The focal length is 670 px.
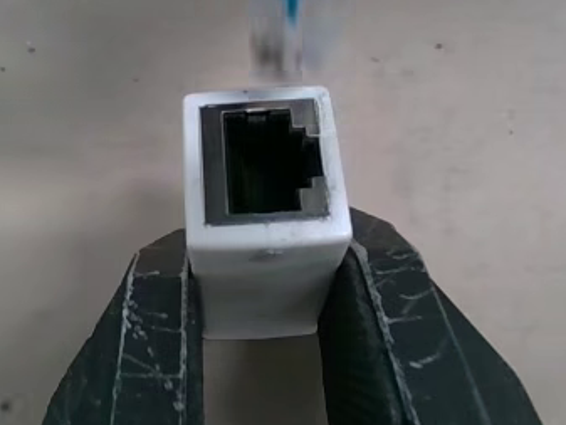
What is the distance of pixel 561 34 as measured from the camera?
128mm

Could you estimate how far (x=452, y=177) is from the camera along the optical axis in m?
0.114

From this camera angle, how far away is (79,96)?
119mm

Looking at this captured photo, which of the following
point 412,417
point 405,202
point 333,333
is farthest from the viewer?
point 405,202

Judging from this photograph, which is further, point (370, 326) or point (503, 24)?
point (503, 24)

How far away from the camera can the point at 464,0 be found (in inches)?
5.12

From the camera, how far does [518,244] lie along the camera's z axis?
109 millimetres

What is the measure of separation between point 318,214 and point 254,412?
30 millimetres

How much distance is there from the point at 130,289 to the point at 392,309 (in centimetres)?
2.9

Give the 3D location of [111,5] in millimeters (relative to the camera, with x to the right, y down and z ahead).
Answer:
(-34, -41, 128)

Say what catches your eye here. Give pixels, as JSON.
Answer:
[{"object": "tiny white plastic coupler", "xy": [266, 214]}]

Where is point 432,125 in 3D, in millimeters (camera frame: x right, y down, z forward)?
(25, -15, 118)

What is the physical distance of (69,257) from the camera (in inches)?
4.14

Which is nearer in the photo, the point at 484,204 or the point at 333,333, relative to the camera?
the point at 333,333

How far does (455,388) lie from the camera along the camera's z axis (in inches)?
2.58

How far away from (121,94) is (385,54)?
49 mm

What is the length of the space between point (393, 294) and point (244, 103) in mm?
31

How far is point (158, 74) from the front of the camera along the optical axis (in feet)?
0.396
